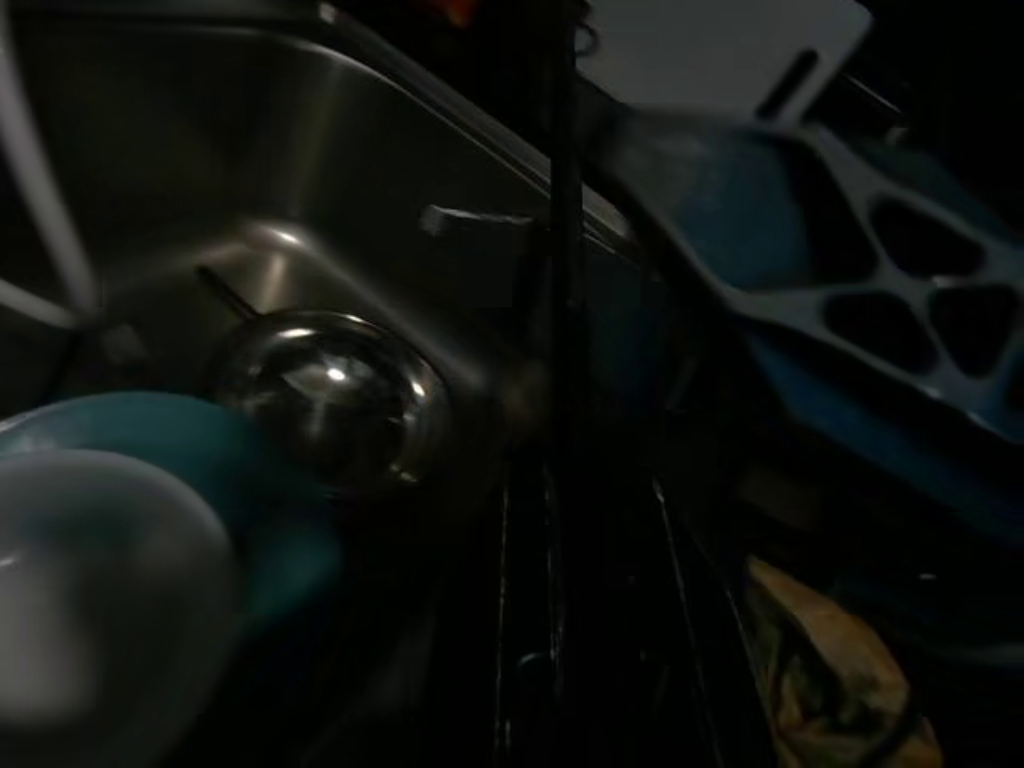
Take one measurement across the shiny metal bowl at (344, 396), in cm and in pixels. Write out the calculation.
Actual size ≈ 16.1 cm
Endpoints: (249, 323), (433, 465)
Size in pixels = sqrt((433 - 249)^2 + (465 - 323)^2) = 232 px
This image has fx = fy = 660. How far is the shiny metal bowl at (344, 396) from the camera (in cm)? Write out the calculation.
Distance = focal length * actual size / size in pixels = 660 * 16.1 / 232 = 45.8 cm
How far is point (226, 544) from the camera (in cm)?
31.3
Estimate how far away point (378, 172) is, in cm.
53.9
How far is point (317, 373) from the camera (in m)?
0.463
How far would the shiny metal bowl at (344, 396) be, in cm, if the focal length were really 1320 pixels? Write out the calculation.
Distance = focal length * actual size / size in pixels = 1320 * 16.1 / 232 = 91.6 cm
